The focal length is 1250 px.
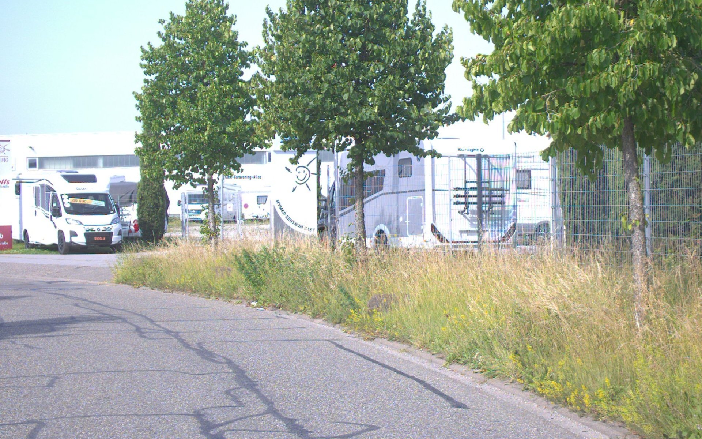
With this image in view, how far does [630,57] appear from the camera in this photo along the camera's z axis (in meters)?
9.74

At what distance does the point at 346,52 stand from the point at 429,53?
119 cm

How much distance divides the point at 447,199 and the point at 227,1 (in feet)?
21.4

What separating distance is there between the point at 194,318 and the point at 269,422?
7707 mm

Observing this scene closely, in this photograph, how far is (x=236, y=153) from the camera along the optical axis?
25261 millimetres

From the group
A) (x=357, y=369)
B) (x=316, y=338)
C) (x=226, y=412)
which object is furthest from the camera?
(x=316, y=338)

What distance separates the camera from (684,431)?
6969 millimetres

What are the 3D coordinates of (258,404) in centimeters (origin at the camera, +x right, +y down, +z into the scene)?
(-66, 136, 911)

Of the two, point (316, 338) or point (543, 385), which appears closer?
point (543, 385)

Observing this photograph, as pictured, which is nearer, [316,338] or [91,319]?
[316,338]

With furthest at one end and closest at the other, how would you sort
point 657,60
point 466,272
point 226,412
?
1. point 466,272
2. point 657,60
3. point 226,412

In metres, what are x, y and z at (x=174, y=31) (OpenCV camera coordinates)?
(-3.37, -3.54, 24.33)

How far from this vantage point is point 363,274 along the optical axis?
14938 mm

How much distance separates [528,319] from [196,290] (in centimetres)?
1200

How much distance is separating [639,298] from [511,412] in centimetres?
159

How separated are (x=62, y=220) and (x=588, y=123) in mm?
34477

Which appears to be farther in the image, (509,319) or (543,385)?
(509,319)

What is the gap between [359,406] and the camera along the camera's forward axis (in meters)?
8.86

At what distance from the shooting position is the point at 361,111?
1684cm

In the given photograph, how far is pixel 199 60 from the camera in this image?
2456 centimetres

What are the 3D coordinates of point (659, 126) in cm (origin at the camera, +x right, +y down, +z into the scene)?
(260, -74, 1047)

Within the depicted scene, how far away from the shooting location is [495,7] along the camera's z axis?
410 inches

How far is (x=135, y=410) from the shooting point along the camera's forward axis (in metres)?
8.73
